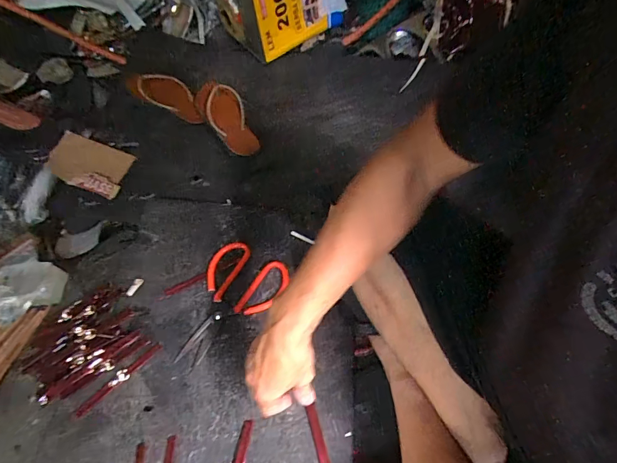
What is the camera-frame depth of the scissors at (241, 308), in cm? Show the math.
Opposite edges: (249, 248), (189, 370)
Physical size across the view ≈ 22.2 cm
Size in the image = √((249 − 189)² + (370 − 248)²) = 136 px
Focal length ≈ 370 px
Distance = focal length × physical size / size in the image = 370 × 22.2 / 136 = 60.4 cm
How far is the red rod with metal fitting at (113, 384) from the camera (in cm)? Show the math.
Opposite edges: (75, 414), (160, 345)
Physical size across the view ≈ 16.5 cm
Size in the image = √((160 − 75)² + (414 − 345)²) = 109 px
Distance = focal length × physical size / size in the image = 370 × 16.5 / 109 = 56.0 cm
